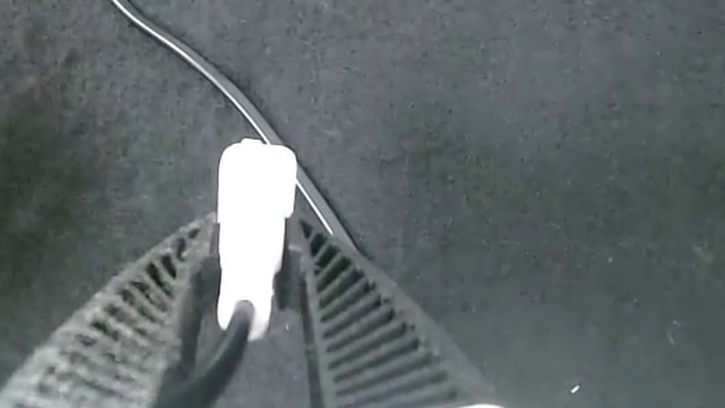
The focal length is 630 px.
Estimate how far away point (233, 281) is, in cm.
12.0
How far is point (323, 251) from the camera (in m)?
0.12
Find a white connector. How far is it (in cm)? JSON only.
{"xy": [255, 197], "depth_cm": 12.5}
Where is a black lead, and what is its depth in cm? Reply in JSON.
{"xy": [190, 397], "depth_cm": 9.0}
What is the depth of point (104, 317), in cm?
9.6
